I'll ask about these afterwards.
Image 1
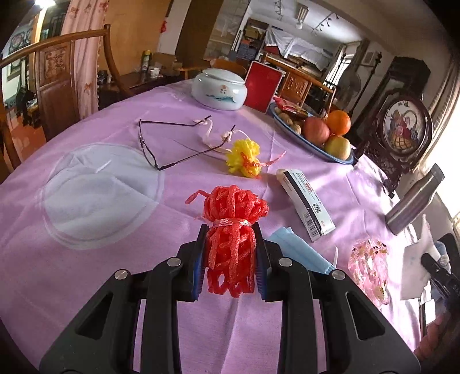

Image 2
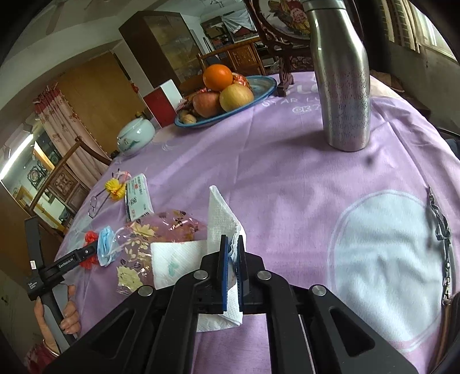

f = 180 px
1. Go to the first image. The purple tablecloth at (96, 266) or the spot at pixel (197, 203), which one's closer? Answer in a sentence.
Of the spot at pixel (197, 203) and the purple tablecloth at (96, 266), nearest the camera position is the purple tablecloth at (96, 266).
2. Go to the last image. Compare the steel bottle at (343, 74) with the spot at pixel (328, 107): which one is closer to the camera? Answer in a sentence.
Looking at the steel bottle at (343, 74) and the spot at pixel (328, 107), what sits nearer the lens is the steel bottle at (343, 74).
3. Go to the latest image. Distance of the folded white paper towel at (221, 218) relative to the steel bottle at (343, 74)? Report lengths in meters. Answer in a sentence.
In the real scene, the steel bottle at (343, 74) and the folded white paper towel at (221, 218) are separated by 0.198 m, point to point.
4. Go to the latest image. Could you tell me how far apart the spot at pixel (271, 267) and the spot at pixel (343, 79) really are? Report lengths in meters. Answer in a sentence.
The real-world distance between the spot at pixel (271, 267) and the spot at pixel (343, 79) is approximately 0.210 m.
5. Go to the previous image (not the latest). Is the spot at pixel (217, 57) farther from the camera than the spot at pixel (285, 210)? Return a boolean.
true
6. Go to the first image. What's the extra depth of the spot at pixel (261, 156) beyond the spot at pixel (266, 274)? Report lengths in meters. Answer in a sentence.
With the spot at pixel (266, 274) set to zero depth, the spot at pixel (261, 156) sits at 0.230 m.
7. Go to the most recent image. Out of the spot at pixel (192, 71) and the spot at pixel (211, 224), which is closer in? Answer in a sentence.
Comparing the spot at pixel (192, 71) with the spot at pixel (211, 224), the nearer to the camera is the spot at pixel (211, 224).
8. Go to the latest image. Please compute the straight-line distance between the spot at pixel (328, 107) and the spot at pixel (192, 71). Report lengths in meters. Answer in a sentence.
Going straight from the spot at pixel (328, 107) to the spot at pixel (192, 71) covers 2.813 m.
